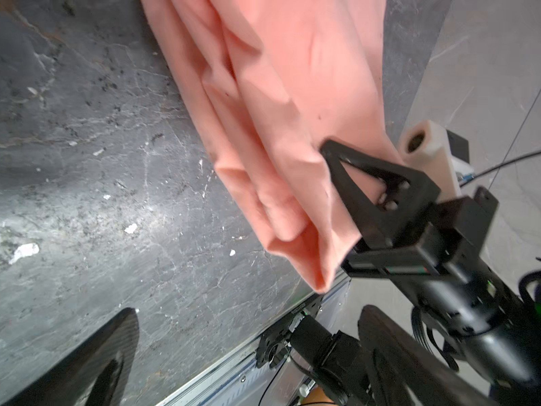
The spot at x=227, y=358 nearer to the lens than the spot at x=144, y=21?
Answer:
no
Camera distance of the spot at x=16, y=297? [centimetres]
Answer:
11.2 centimetres
the spot at x=171, y=393 further from lens than the spot at x=177, y=93
Answer:
yes
